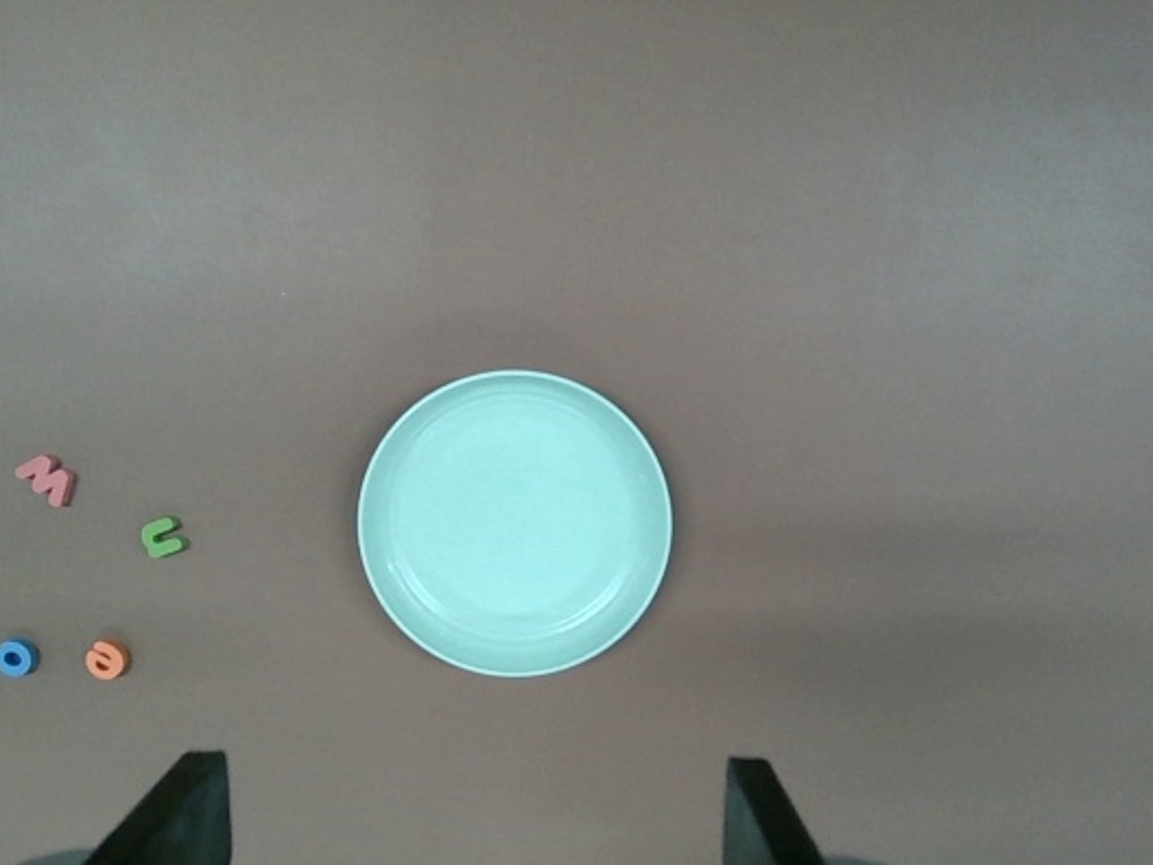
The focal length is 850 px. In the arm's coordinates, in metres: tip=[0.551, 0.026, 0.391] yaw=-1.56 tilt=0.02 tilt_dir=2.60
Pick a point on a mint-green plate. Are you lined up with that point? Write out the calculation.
Mint-green plate: at (514, 492)
Where the gripper would land: (525, 478)
Offset right in the picture ≈ -0.007 m
Offset up in the picture ≈ -0.009 m
Picture right, in the arm's axes = (cos(yaw), sin(yaw)) = (cos(-1.56), sin(-1.56)) = (0.011, -1.000)
Picture up, in the arm's axes = (-sin(yaw), cos(yaw)) = (1.000, 0.011)
Move = offset right × picture right + offset up × picture up = -0.007 × (0.011, -1.000) + (-0.009) × (1.000, 0.011) = (-0.009, 0.007) m
Goal = tip + move = (0.551, 0.026) + (-0.009, 0.007) = (0.542, 0.033) m
Distance to move = √((-0.009)² + 0.007²) = 0.011 m
Lined up (within 0.02 m)? 0.011 < 0.02, so yes
